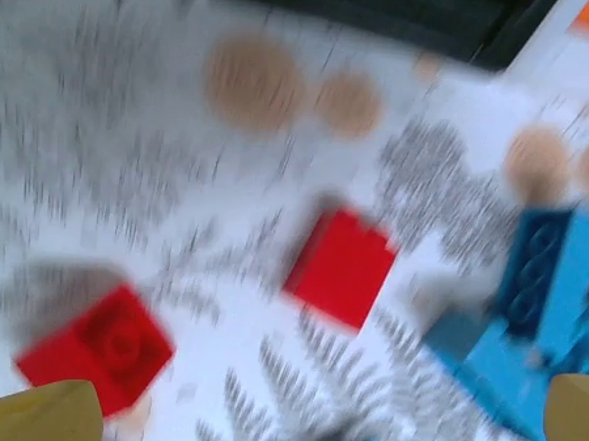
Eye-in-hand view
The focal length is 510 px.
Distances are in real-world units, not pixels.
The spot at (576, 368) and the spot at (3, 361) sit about 227 mm from each other.
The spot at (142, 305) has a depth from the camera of 179 mm.
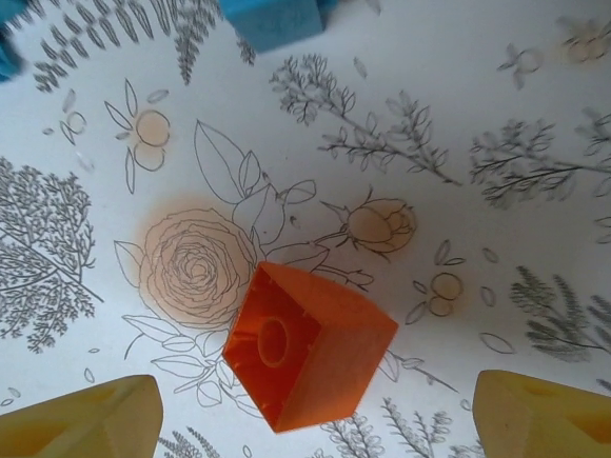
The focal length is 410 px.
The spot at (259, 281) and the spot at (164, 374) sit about 52 mm from each other.
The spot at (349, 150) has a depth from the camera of 116 mm.
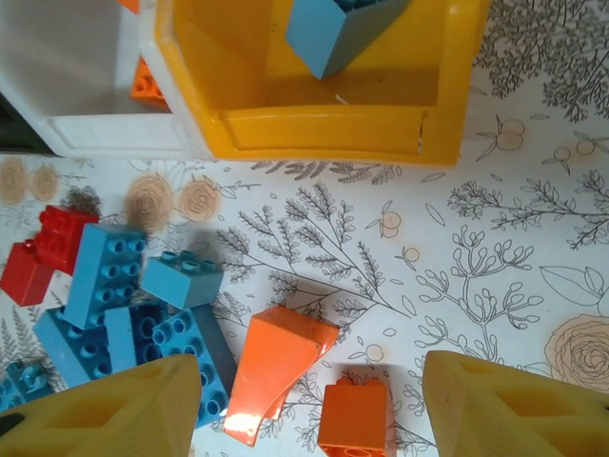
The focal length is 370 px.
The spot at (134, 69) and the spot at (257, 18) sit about 107 mm from each other.
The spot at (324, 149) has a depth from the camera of 170 mm.
